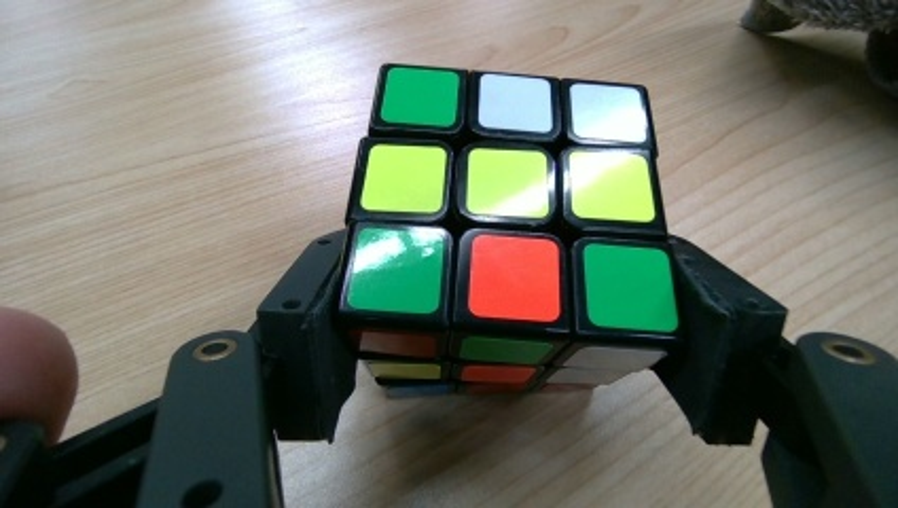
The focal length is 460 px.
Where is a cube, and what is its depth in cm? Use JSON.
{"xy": [401, 180], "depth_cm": 7.5}
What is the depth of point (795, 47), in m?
0.223
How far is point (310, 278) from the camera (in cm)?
7.5
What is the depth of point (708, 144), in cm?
18.0
